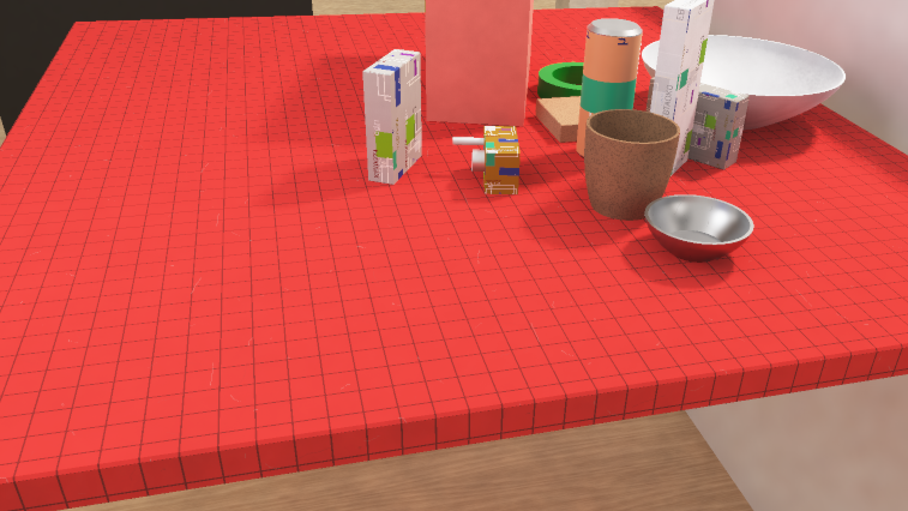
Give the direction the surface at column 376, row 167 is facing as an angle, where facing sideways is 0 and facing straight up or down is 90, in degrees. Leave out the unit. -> 0
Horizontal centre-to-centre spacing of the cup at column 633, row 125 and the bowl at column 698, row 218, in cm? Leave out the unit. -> 9.3
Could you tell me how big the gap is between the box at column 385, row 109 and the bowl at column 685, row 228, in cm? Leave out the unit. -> 23.9
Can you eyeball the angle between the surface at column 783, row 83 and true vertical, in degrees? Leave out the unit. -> 51
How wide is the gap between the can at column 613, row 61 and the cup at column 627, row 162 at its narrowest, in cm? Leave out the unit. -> 5.0
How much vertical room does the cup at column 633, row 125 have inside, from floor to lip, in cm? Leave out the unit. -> 7.1
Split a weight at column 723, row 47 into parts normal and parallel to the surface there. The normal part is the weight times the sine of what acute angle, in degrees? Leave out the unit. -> 34
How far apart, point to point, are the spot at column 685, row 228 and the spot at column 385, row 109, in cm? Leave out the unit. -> 28.6
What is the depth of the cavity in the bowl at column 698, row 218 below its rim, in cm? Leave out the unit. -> 2.5
